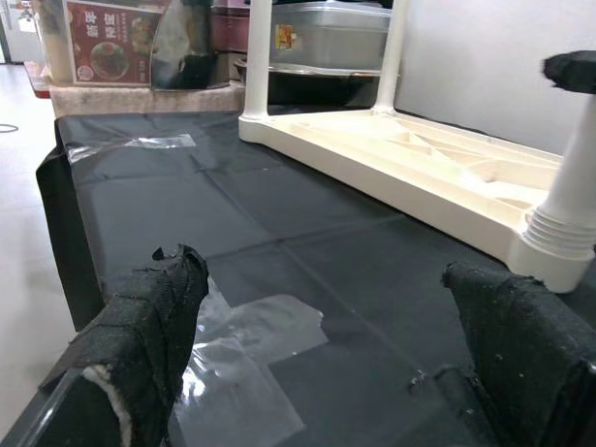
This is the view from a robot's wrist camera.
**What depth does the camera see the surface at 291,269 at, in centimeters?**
27.5

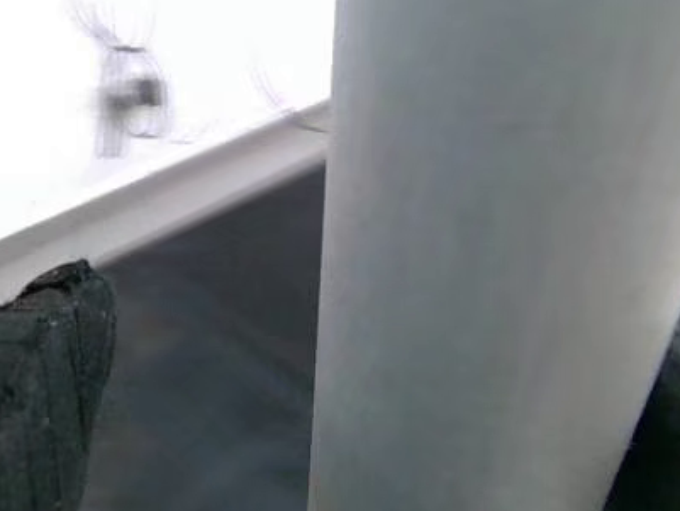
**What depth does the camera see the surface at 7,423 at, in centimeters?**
6.5

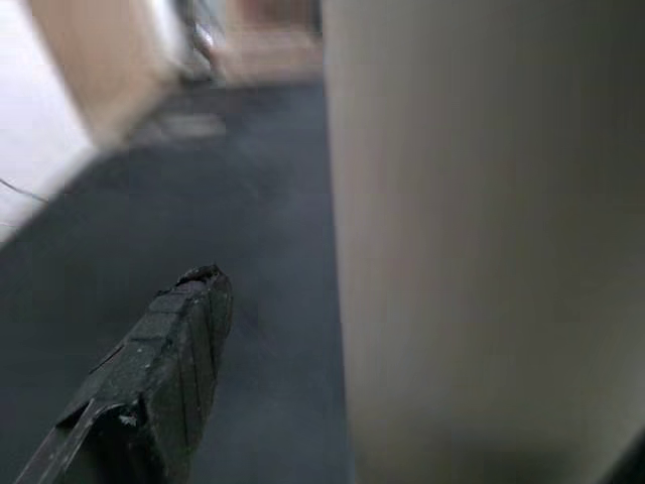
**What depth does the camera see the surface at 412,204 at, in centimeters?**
3.7

